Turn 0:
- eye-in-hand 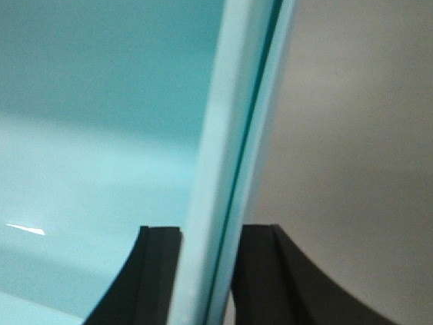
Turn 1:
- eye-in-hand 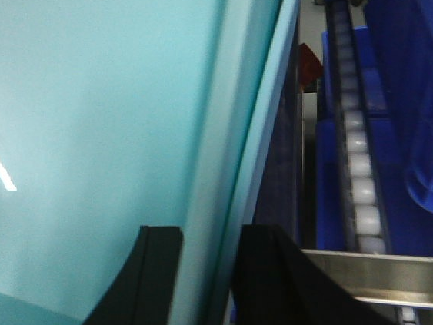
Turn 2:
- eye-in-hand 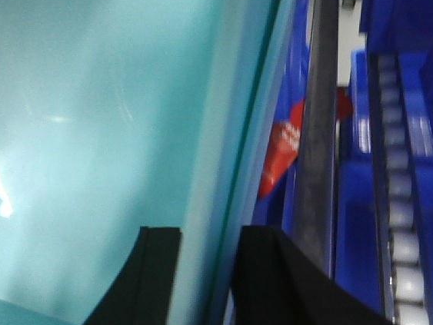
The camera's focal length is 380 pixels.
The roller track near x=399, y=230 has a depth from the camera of 40 cm.
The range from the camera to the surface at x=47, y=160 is 22 cm.
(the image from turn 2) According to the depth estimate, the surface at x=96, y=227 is 21 cm from the camera.
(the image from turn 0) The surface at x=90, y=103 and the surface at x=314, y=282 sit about 16 cm from each other.
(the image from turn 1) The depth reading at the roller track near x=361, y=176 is 43 cm.
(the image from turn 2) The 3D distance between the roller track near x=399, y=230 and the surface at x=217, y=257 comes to 35 cm.
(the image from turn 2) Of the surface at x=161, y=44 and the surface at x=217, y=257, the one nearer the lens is the surface at x=217, y=257.
